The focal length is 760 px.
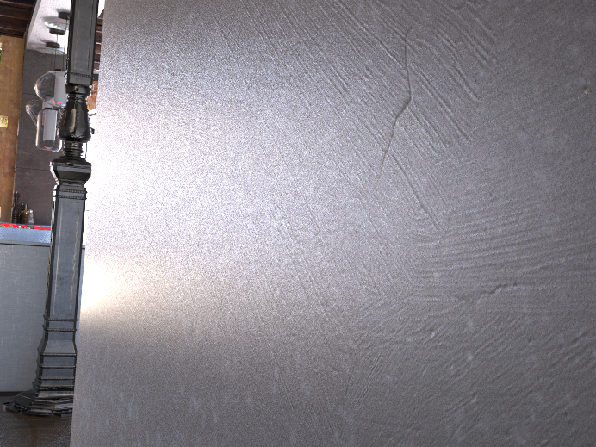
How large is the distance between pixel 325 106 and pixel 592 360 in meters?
0.40

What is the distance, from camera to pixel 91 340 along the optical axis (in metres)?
1.98

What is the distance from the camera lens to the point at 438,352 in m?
0.52

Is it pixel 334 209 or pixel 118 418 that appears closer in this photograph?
pixel 334 209

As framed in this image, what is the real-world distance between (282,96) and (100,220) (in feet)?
4.19

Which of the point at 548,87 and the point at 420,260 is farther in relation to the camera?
the point at 420,260

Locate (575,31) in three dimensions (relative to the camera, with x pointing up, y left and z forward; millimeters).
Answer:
(105, -152, 419)

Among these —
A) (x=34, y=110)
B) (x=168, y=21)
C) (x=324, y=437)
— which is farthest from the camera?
(x=34, y=110)

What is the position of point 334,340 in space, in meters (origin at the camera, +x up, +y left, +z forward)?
(-0.10, -0.03, 0.66)

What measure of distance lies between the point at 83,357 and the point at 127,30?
890 mm

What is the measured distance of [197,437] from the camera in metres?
1.03

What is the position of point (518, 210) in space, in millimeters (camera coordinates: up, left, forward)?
(8, -130, 452)

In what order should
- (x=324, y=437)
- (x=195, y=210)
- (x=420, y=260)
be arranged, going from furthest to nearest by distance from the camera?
1. (x=195, y=210)
2. (x=324, y=437)
3. (x=420, y=260)

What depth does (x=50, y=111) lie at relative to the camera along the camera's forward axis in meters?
5.96

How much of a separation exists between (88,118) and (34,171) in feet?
10.6

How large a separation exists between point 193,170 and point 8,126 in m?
6.41

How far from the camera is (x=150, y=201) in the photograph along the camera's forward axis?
143 centimetres

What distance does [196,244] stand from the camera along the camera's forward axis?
43.4 inches

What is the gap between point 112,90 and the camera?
1.96m

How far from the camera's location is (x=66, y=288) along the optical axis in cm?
395

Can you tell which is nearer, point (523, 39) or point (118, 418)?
point (523, 39)

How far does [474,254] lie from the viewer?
1.60ft

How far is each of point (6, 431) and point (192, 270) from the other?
2799mm
